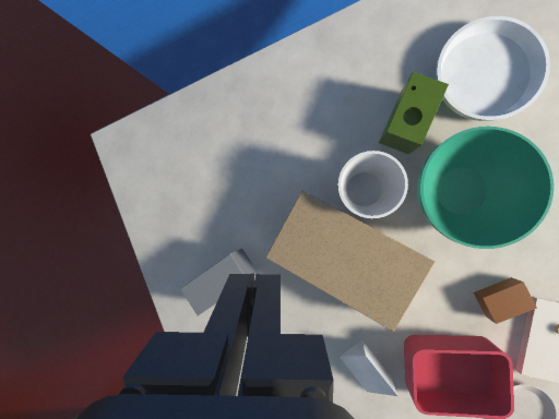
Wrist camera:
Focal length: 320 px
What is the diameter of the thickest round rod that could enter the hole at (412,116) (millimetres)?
22
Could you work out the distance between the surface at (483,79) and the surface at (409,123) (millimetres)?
134
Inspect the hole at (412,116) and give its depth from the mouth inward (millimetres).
12
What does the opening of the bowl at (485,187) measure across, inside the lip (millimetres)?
133
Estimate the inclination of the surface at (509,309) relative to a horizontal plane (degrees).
0
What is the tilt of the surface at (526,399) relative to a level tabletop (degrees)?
0
